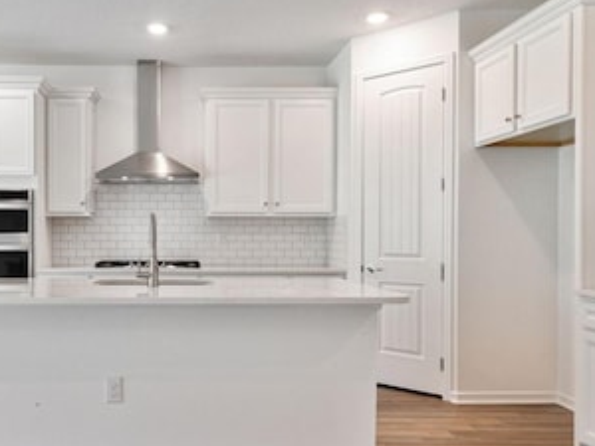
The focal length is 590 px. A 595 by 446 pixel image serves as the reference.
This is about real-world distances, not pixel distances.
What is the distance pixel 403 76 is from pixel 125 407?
322 cm

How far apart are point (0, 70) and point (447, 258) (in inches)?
162

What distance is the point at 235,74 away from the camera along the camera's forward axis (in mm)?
5568

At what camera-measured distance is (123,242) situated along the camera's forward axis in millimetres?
5254

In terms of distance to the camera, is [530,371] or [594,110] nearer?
[594,110]

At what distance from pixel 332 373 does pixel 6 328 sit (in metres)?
1.54

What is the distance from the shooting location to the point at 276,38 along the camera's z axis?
15.8 feet

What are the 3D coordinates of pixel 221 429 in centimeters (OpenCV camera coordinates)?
(-37, 98, 274)

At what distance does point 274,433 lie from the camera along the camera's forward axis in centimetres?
279

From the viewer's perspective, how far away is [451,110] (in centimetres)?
445

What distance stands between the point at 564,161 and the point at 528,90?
876 mm

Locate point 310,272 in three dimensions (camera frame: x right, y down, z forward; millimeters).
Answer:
(76, 422, 5054)

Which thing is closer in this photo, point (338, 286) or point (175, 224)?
point (338, 286)

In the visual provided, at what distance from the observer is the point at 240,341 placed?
2753 mm

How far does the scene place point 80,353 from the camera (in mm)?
2592

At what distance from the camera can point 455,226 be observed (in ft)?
14.4

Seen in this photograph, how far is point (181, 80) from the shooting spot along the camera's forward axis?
17.9 feet

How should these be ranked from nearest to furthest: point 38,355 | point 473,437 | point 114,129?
point 38,355
point 473,437
point 114,129

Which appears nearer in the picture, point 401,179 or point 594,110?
point 594,110

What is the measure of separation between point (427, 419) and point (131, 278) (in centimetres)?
214

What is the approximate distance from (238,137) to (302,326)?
109 inches

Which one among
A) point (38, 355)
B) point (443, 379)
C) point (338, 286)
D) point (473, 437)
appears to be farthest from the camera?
point (443, 379)

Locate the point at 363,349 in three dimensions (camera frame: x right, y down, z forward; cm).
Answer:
(29, 60, 288)
